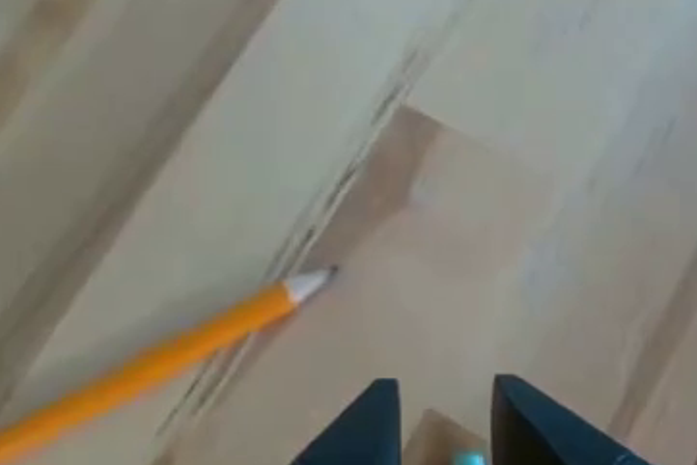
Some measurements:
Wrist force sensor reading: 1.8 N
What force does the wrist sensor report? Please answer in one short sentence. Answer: The wrist sensor reports a force of 1.8 N.
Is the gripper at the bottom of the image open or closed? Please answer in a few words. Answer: The gripper is open.
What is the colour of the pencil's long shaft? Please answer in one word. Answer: Orange
How should I move — left/right, up/down — so the gripper aims at the orange pencil near (41, 427) (inches)? Answer in JSON. Count right and up as positive. Answer: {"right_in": -3.5, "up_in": -0.9}
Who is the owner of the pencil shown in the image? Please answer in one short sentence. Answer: The owner of the pencil cannot be determined from the photo.
